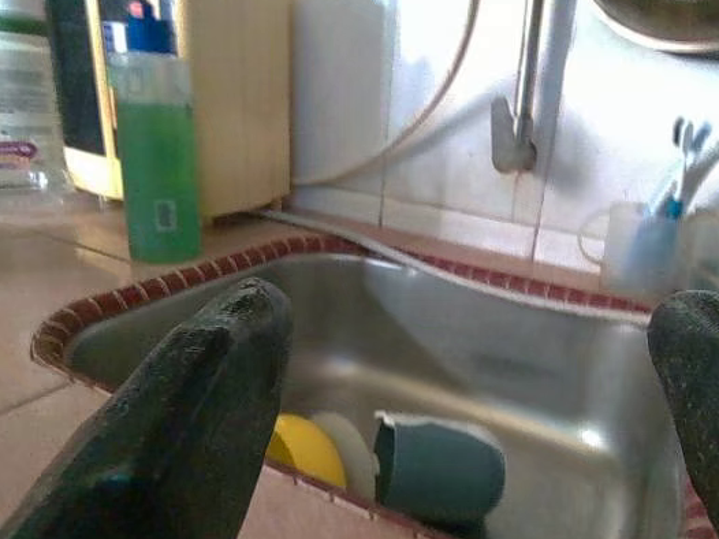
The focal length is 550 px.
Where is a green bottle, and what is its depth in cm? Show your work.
Position in the image: (152, 80)
Opposite edges: (144, 4), (166, 261)
Size in pixels = √((166 - 144)² + (261 - 4)²) = 258 px
Real size ≈ 20.4 cm
Depth = focal length × real size / size in pixels = 550 × 20.4 / 258 = 43.5 cm
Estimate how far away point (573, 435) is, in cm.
50.4
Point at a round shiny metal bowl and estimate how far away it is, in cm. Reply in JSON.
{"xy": [665, 4], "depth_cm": 42.5}
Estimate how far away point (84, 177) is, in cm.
59.7
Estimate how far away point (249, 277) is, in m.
0.515
